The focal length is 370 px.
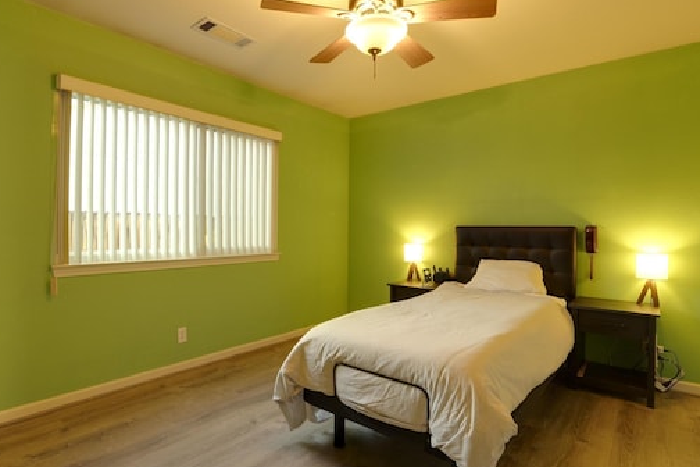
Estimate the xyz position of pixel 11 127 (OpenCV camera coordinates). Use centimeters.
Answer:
(-213, -67, 238)

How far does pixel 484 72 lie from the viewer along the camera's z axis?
3.35 meters

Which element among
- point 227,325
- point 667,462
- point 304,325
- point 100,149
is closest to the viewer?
point 667,462

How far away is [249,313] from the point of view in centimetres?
375

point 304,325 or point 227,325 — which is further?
point 304,325

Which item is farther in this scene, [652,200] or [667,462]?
[652,200]

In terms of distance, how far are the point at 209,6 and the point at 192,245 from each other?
6.21ft

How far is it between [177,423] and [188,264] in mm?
1308

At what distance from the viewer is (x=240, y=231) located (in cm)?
371

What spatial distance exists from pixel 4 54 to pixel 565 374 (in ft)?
14.8

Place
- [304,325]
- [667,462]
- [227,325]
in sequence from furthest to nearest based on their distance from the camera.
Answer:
[304,325]
[227,325]
[667,462]

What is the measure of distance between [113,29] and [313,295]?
3.08m

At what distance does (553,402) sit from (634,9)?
8.89ft

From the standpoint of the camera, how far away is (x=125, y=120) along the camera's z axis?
9.38ft

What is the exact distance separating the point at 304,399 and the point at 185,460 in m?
0.68

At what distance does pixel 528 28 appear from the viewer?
101 inches

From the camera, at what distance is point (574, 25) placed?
8.29 feet

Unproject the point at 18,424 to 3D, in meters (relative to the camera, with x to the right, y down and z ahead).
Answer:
(-2.04, 1.17, 2.35)

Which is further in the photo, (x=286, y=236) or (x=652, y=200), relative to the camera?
(x=286, y=236)

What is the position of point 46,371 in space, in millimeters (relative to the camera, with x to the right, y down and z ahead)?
(-2014, 916, 2524)

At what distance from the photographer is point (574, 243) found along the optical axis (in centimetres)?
319

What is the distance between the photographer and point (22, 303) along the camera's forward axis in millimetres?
2439

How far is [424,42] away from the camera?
9.15 feet
